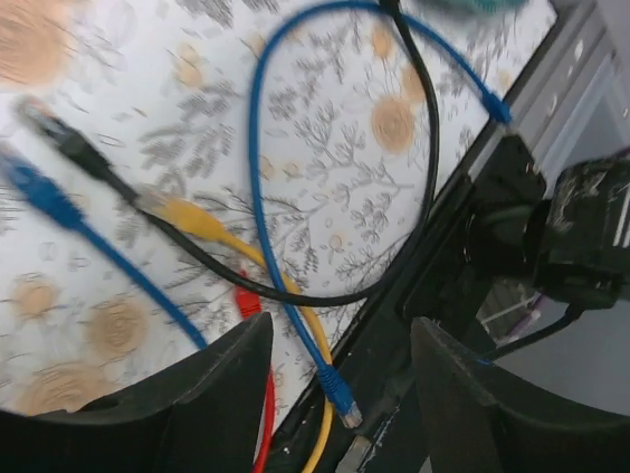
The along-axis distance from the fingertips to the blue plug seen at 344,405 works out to 3 centimetres.
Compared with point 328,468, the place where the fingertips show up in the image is higher.
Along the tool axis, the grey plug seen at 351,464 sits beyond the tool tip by 1 centimetre.
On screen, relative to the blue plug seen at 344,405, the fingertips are higher.
